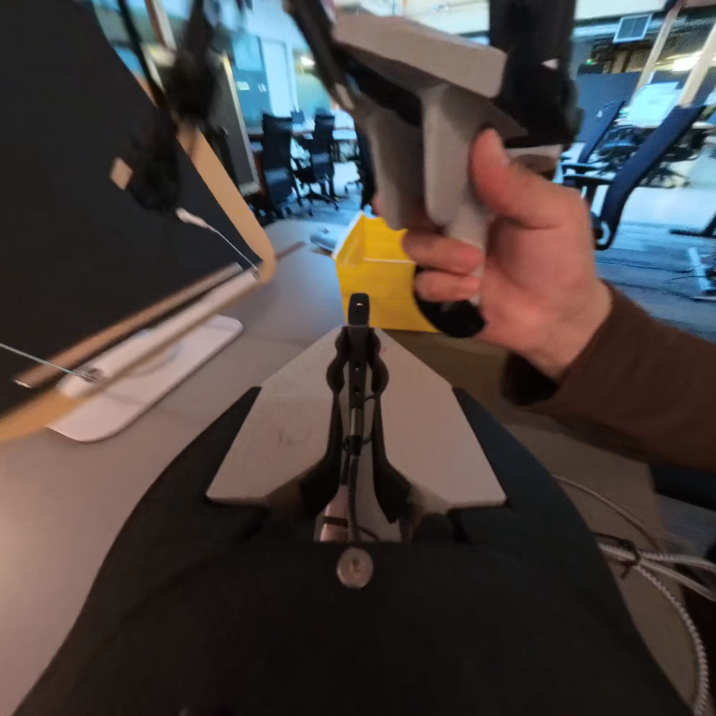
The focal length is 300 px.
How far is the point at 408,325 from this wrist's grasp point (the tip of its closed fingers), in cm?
26.7

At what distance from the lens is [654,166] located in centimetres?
147.4

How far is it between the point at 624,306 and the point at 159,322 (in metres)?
0.362

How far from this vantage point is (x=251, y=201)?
261.1 cm

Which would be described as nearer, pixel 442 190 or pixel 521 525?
pixel 521 525

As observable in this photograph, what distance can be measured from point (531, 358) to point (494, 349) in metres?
0.179

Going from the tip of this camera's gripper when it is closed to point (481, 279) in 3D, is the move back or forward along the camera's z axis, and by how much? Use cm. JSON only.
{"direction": "forward", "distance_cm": 2.4}

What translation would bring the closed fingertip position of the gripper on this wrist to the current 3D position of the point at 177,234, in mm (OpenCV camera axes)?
(-183, -110, 153)

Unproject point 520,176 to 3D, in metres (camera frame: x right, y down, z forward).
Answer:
(0.074, -0.083, 0.137)

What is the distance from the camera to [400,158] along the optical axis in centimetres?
14.3

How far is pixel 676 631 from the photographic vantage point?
172 mm

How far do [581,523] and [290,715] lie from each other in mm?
59

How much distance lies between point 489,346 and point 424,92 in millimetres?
325

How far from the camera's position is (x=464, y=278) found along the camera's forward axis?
173mm

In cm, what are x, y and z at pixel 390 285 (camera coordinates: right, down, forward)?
(4.0, -8.8, 36.6)

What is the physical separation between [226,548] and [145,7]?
21.683 ft

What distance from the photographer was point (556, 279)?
0.543 feet

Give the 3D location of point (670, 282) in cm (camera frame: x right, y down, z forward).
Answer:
(223.8, -54.3, 215.0)

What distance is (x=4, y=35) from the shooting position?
23.5 centimetres

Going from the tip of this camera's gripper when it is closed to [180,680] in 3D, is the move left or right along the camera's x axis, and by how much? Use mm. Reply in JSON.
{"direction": "left", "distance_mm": 23}

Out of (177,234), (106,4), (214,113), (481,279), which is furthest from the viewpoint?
(106,4)

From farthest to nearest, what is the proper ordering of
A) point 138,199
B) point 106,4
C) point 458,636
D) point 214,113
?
point 106,4 > point 214,113 > point 138,199 > point 458,636

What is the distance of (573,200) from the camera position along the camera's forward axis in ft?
0.488

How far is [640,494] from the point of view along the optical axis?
234 millimetres

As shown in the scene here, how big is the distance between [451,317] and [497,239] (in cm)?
5.0

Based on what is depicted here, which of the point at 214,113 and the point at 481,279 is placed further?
the point at 214,113

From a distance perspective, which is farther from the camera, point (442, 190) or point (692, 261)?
point (692, 261)
